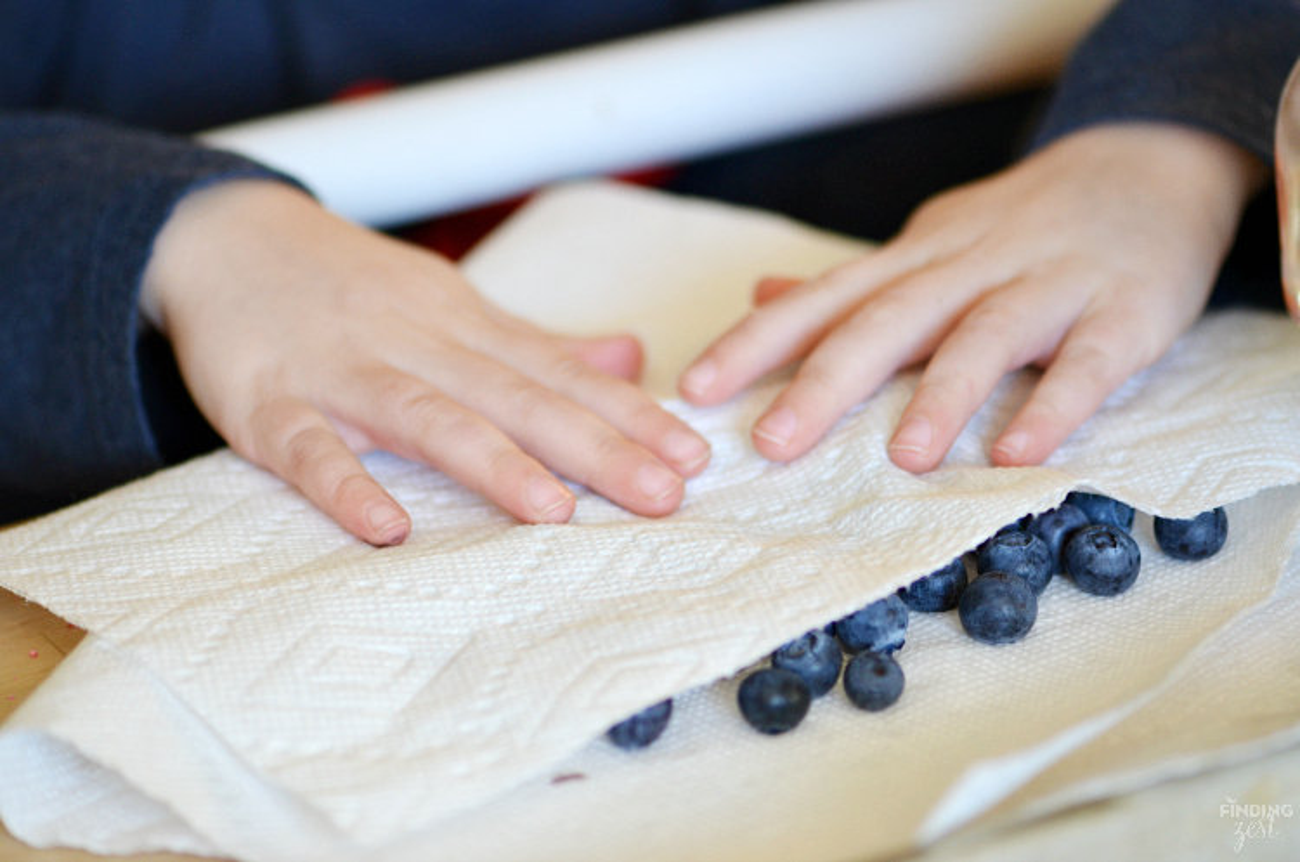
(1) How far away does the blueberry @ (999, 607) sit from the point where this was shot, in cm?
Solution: 26.7cm
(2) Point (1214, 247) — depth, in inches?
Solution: 13.7in
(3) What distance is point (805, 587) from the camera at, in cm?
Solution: 26.2cm
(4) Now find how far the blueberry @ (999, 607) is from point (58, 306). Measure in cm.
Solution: 23.1cm
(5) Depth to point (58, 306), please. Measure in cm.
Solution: 34.7cm
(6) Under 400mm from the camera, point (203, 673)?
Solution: Yes
